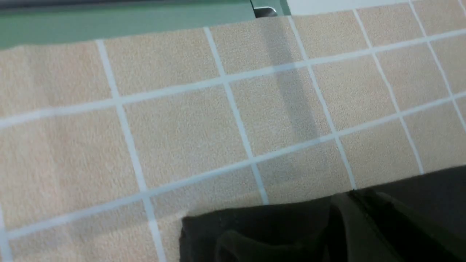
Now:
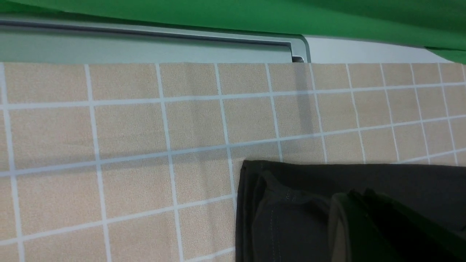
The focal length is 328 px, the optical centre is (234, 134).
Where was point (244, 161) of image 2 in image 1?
[184, 220]
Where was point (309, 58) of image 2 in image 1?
[286, 8]
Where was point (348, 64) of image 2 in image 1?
[357, 11]
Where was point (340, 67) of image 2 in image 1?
[345, 16]
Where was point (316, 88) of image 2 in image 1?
[308, 56]
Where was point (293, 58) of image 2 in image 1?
[257, 11]
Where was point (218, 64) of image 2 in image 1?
[106, 42]
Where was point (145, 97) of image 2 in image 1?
out of view
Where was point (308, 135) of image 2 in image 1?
[310, 142]
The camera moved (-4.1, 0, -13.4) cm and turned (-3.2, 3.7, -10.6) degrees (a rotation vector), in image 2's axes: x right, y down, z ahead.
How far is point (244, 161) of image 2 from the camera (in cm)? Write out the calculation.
Same point in image 1: (184, 220)
Lens distortion: small
Without the rotation = (184, 220) rotated by (3.2, -3.7, 10.6) degrees = (150, 189)
Parallax in x = 150 − 244 = -94 px
Pixels from centre = 150 − 234 = -84 px
Depth = (focal length × move right − pixels from centre × move ahead) ÷ parallax = (328 × (-4.1) − (-84) × (-13.4)) ÷ (-94) = (-1344.8 − 1125.6) ÷ (-94) = -2470.4 ÷ (-94) = 26.3 cm
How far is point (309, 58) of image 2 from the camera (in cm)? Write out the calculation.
Same point in image 1: (286, 8)
Lens distortion: small
Without the rotation = (286, 8) rotated by (3.2, -3.7, 10.6) degrees = (290, -2)
Parallax in y = -2 − 58 = -60 px
Pixels from centre = -2 − 134 = -136 px
Depth = (focal length × move down − pixels from centre × move ahead) ÷ parallax = (328 × 0 − (-136) × (-13.4)) ÷ (-60) = (0 − 1822.4) ÷ (-60) = -1822.4 ÷ (-60) = 30.4 cm
